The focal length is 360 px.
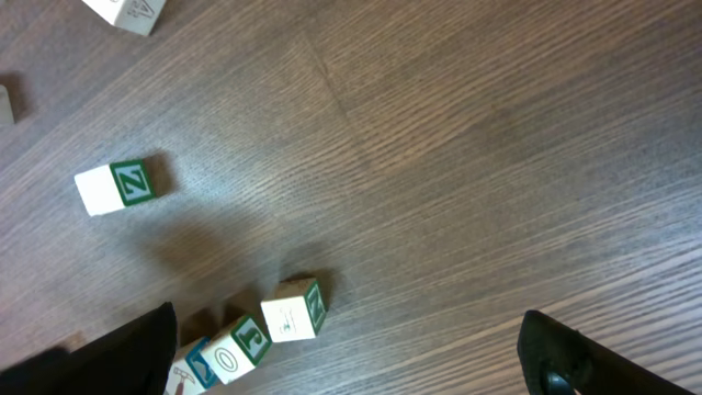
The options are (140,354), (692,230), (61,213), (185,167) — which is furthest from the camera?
(61,213)

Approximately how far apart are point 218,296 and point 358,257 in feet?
0.366

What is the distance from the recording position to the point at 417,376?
243 millimetres

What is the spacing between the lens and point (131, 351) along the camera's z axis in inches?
2.97

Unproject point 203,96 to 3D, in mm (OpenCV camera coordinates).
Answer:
(-96, -67, 236)

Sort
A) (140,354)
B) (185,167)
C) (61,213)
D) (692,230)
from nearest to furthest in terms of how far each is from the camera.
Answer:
1. (140,354)
2. (692,230)
3. (185,167)
4. (61,213)

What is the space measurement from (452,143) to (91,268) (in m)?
0.291

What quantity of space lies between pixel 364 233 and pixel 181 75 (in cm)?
16.1

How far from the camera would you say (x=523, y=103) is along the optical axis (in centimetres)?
19.9

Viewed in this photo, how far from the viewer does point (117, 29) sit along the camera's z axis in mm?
239

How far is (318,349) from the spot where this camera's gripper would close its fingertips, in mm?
178

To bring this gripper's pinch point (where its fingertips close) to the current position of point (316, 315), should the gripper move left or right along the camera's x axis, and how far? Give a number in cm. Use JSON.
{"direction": "left", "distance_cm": 2.0}

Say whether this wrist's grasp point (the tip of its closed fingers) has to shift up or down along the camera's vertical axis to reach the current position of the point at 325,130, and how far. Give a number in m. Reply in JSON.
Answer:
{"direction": "up", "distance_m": 0.077}

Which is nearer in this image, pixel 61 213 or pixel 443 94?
pixel 443 94

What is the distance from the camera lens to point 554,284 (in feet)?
0.701

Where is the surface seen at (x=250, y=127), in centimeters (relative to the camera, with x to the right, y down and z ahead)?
(-6.4, -4.5, 23.4)

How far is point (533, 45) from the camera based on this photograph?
0.631ft

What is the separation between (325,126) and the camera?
0.224 meters

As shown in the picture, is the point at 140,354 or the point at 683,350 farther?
the point at 683,350

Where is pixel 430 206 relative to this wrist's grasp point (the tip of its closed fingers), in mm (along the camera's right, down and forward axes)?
(51, -28, 125)

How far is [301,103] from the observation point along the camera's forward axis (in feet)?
0.735

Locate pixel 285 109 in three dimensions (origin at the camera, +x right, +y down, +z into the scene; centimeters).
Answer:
(-3.9, -5.6, 22.6)

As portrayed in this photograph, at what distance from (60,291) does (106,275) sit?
5.2 centimetres

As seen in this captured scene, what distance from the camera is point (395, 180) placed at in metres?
0.221

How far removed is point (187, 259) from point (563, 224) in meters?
0.253

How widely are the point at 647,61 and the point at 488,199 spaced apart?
0.106m

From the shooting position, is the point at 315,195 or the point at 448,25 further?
the point at 315,195
